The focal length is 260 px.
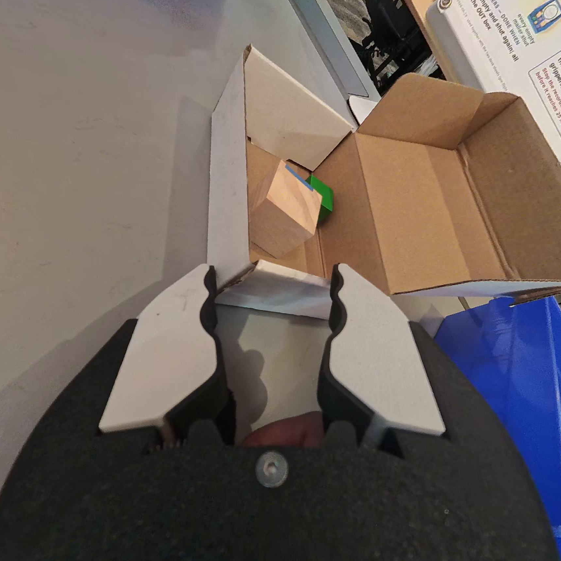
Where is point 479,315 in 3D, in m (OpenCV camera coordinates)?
(0.223, 0.040, 0.301)

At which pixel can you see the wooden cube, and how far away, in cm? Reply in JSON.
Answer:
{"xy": [283, 209], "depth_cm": 15.6}

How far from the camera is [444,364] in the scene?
75 millimetres

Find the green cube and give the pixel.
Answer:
(325, 195)

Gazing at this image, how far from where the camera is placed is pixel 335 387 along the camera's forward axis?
68mm

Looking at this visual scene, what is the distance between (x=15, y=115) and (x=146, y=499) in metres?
0.171

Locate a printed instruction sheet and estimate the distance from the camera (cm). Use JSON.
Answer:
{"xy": [521, 32], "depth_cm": 28.2}

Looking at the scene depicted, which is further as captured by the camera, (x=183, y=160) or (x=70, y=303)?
(x=183, y=160)

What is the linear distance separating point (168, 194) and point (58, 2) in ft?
0.422

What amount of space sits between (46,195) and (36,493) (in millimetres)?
123

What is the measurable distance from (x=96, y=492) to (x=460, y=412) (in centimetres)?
7.7

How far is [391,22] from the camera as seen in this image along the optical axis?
197.0 centimetres

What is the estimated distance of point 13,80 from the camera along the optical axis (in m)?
0.127

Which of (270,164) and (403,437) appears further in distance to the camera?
(270,164)

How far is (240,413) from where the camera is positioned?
14.0 cm

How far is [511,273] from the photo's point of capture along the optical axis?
0.645 feet

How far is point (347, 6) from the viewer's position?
11.274ft

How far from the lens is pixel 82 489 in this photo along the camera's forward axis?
0.157 feet

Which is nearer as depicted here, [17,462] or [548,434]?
[17,462]

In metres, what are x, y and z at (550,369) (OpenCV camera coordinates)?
(0.170, 0.057, 0.169)
